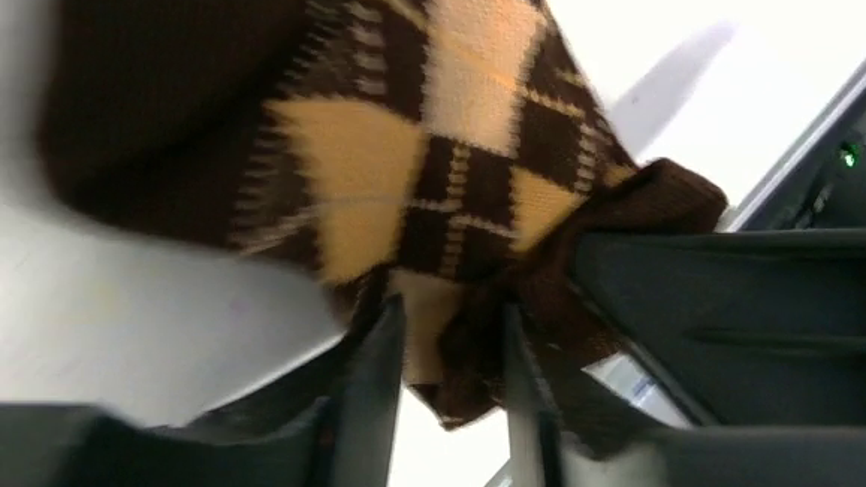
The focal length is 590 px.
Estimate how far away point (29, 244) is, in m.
0.088
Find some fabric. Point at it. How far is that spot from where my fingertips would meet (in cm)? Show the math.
Where the fingertips would meet: at (453, 314), depth ≈ 14.9 cm
Fabric: at (320, 76), depth ≈ 9.0 cm
Ahead = object depth - fingertip depth = 9.0 - 14.9 = -5.9 cm
Right of the fingertips ≈ -1.8 cm
Down from the fingertips ≈ -4.3 cm
Distance = √(ahead² + right² + down²) = √((-5.9)² + (-1.8)² + (-4.3)²) = 7.5 cm
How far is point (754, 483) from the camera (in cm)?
3.2
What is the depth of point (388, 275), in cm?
12.6
